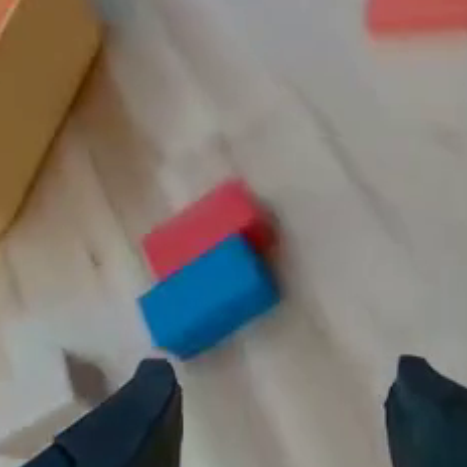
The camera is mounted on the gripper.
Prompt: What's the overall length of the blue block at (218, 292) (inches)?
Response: 2.4 in.

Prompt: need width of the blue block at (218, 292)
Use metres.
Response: 0.039 m.

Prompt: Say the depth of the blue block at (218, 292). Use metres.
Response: 0.303 m.

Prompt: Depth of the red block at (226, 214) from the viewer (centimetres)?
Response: 31.6 cm.

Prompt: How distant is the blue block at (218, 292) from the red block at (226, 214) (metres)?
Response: 0.040 m.

